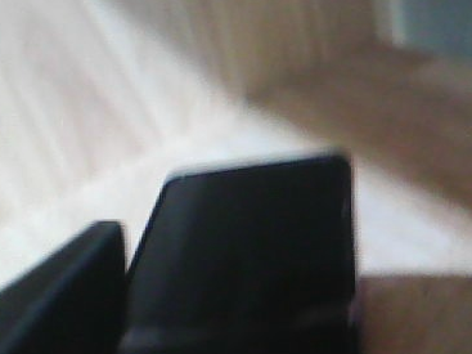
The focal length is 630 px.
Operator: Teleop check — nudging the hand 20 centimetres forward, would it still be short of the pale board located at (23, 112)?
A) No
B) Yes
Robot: A)
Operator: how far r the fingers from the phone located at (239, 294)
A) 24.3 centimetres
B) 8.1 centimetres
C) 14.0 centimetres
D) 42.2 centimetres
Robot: B)
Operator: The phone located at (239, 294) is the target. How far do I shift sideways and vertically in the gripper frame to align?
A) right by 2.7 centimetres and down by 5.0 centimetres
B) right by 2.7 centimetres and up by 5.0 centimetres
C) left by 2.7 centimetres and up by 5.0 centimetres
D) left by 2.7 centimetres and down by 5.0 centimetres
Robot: D)
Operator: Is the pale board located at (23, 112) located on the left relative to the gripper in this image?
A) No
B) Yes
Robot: B)
